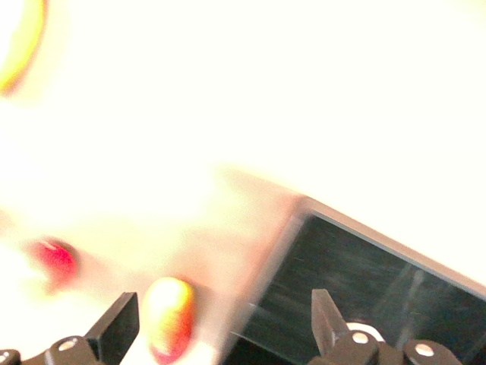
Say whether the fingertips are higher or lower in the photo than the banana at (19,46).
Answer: Lower.
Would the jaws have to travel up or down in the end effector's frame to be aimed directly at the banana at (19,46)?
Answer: Up.
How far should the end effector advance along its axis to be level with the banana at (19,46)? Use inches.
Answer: 7.9 inches.
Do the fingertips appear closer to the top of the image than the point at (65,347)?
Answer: Yes.
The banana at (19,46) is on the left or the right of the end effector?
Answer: Left.
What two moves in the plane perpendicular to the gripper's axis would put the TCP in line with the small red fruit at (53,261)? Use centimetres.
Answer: Left: 25.0 centimetres and down: 6.1 centimetres.
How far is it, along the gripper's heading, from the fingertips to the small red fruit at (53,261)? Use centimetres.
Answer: 22.6 centimetres.
